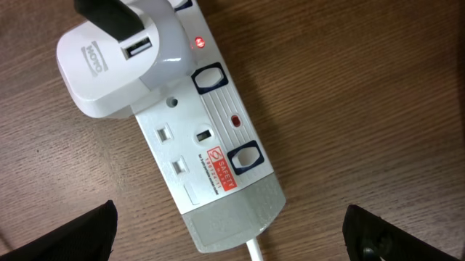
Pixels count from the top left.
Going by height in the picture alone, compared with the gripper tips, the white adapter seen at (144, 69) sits higher.
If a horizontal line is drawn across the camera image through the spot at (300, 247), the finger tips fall above it.
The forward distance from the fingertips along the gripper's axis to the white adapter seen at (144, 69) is 1.7 inches.
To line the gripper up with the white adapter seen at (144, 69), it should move 1.6 inches left and 2.0 inches up.
